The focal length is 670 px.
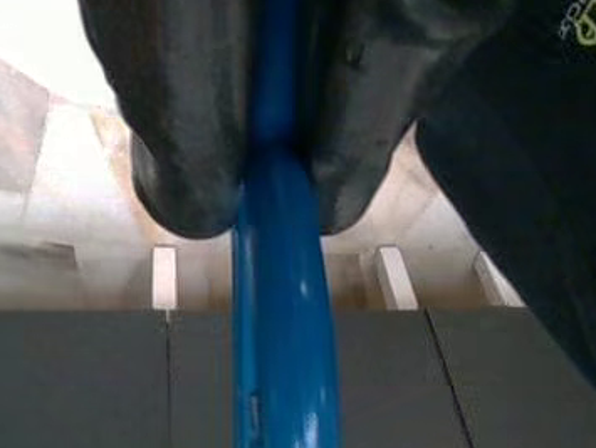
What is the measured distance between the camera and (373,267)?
1.101 meters

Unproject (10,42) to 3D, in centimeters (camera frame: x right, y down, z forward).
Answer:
(-35.1, -22.2, 80.2)

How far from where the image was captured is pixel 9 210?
3.174 feet

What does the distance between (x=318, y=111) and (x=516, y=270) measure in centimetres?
32.9

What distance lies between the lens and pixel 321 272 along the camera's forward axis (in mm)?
75

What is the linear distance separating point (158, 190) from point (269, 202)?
16 mm

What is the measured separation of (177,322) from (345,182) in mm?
790

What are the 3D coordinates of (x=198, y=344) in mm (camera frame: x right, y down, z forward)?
(-125, 150, 825)

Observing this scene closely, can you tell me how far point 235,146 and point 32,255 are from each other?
1.045m

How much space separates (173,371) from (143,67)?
2.500 ft

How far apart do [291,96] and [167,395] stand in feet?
2.391

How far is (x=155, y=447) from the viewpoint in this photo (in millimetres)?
702

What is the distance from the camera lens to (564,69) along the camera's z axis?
0.337 meters

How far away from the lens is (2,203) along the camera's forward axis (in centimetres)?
95.8

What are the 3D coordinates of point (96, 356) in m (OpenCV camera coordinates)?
(-0.242, 0.158, 0.780)

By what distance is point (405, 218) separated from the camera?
1067 mm

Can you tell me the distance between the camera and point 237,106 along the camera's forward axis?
69 millimetres

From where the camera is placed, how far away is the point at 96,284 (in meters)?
1.096
